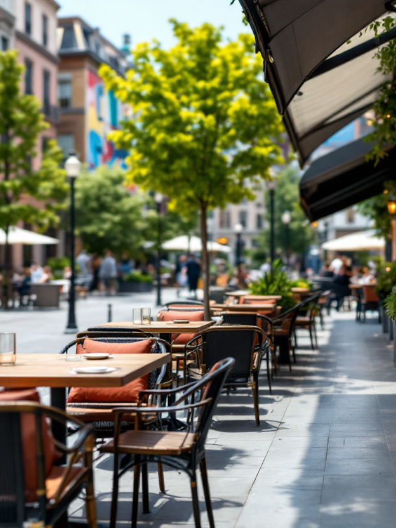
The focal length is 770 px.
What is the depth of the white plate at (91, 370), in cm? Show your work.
Opposite edges: (71, 370), (116, 369)
Real span ≈ 25.0 cm
Span in pixels = √((116 − 71)² + (370 − 369)²) = 45 px
Distance = focal length × real span / span in pixels = 770 × 25.0 / 45 = 427.8 cm
